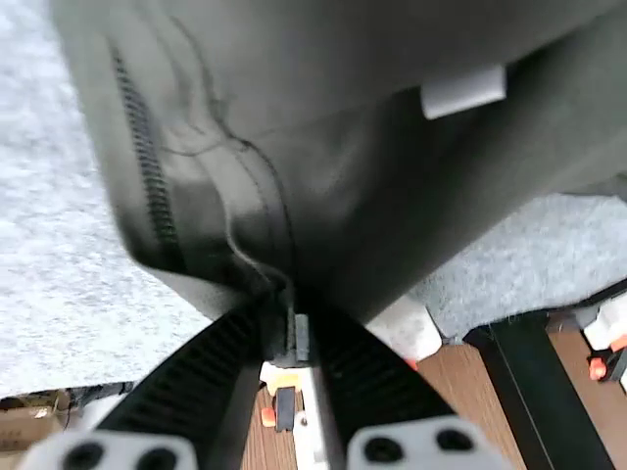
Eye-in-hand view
Q: Find out if the surface at (79, 326) is farther than 0.08 m from the camera
Answer yes or no.
A: yes
Q: What's the distance to the surface at (357, 392) from the camera position?
A: The depth is 0.089 m.
Q: Estimate the extra distance from the camera to the surface at (545, 256) compared with the surface at (62, 158).
A: Close to 0.103 m.
Q: Along the viewing direction, how far away is the surface at (68, 167)?
A: Maybe 0.132 m.
Q: How far from the camera would you say the surface at (26, 151) is?
A: That's 0.125 m.
Q: Estimate the camera's range to the surface at (153, 351).
A: Depth: 0.232 m.
Q: How far apart are the surface at (153, 351) and the surface at (68, 167) in real space, point to point?
A: approx 0.130 m
Q: In the actual world, the surface at (357, 392) is how far from the surface at (545, 256)?
A: 0.184 m or so.
